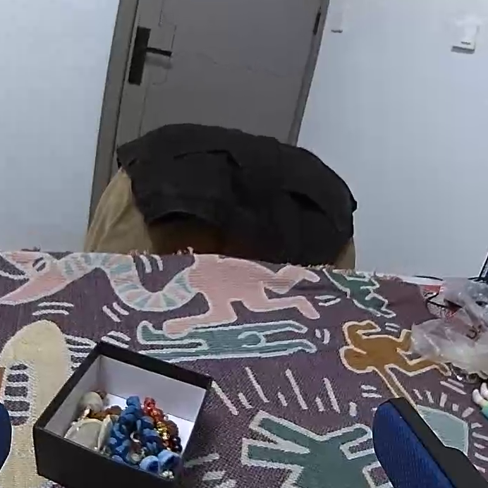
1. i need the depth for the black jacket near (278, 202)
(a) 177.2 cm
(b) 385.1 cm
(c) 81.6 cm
c
